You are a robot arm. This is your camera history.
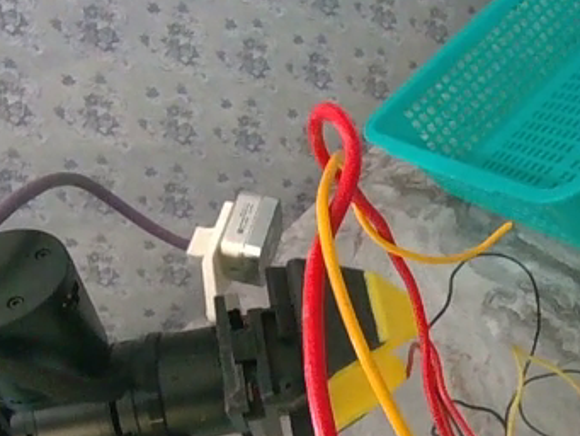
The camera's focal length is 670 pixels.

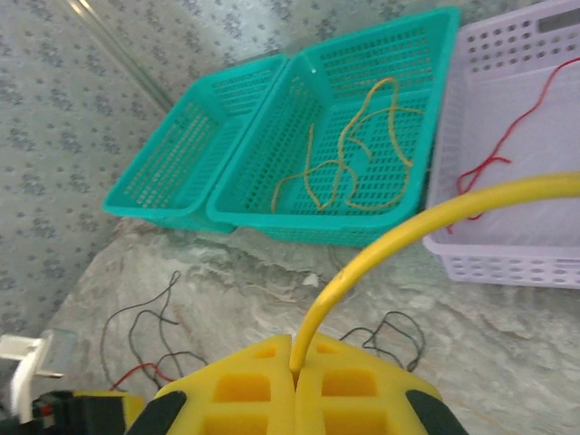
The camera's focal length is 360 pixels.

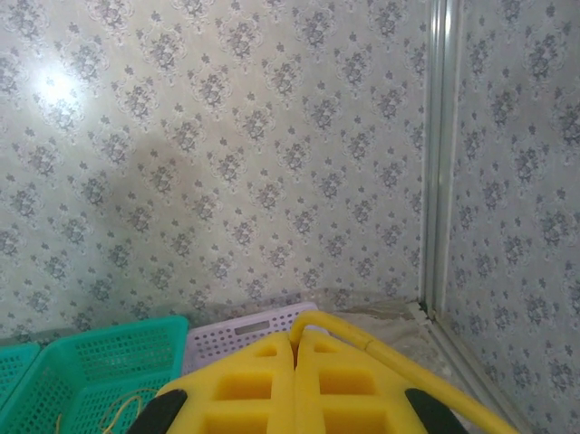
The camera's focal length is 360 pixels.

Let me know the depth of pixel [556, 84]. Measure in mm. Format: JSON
{"value_mm": 389}
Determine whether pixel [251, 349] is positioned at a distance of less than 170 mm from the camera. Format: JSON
{"value": true}
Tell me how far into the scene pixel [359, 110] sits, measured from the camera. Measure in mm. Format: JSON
{"value_mm": 601}
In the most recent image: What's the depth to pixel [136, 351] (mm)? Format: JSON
{"value_mm": 665}
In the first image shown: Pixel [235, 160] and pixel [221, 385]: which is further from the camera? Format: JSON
{"value": "pixel [235, 160]"}
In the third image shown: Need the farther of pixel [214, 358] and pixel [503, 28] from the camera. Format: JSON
{"value": "pixel [214, 358]"}
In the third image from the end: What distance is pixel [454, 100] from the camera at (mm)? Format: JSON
{"value_mm": 655}
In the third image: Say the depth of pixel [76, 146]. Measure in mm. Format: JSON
{"value_mm": 562}
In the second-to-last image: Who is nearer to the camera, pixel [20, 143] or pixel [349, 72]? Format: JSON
{"value": "pixel [349, 72]"}
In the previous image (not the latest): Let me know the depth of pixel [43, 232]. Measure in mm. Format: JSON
{"value_mm": 704}
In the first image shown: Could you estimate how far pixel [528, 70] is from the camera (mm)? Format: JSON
{"value_mm": 679}
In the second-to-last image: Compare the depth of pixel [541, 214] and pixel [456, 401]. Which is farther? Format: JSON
{"value": "pixel [541, 214]"}
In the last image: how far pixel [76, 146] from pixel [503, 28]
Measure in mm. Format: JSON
{"value_mm": 640}
